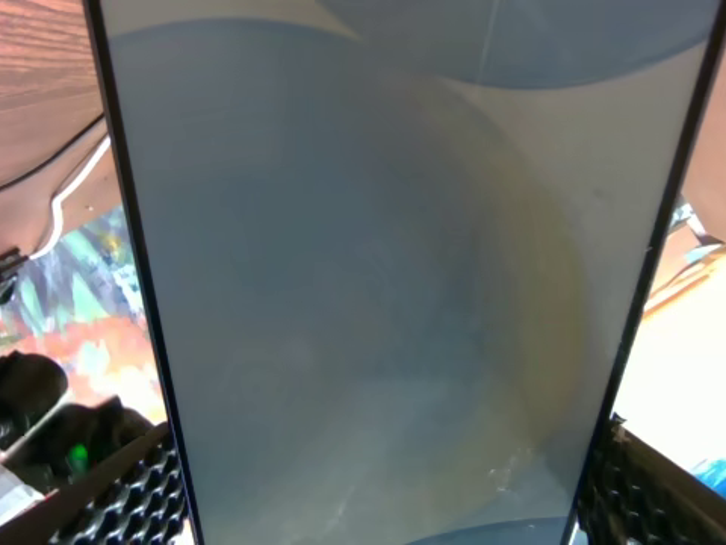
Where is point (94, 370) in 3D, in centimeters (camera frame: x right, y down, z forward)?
(-64.1, 23.3, 116.8)

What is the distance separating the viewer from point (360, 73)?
0.210 feet

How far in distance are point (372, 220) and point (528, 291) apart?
0.027 metres

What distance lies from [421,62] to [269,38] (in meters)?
0.020

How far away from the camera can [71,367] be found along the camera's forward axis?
1.178 m

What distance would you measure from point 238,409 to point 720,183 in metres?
0.871

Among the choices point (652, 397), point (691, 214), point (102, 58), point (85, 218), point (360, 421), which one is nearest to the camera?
point (102, 58)

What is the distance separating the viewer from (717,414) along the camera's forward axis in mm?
1156

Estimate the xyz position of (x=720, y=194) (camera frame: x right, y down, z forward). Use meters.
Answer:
(0.557, -0.121, 0.756)

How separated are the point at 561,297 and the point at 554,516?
46 mm

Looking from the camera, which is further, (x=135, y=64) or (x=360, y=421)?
(x=360, y=421)

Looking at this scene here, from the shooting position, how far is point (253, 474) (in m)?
0.090

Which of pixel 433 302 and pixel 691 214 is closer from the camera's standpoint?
pixel 433 302

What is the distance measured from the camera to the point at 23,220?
0.535 meters

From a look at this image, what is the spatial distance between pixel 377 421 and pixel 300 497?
2.2 centimetres

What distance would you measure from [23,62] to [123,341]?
3.218 ft

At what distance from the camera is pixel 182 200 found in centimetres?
7.0

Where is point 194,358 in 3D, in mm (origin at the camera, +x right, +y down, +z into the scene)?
(-28, 14, 80)

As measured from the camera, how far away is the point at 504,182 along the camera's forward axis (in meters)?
0.070

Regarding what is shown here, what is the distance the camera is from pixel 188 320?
0.254 feet

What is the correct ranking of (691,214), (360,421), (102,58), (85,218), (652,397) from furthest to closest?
(652,397), (691,214), (85,218), (360,421), (102,58)

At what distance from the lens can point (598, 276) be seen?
7.5 cm
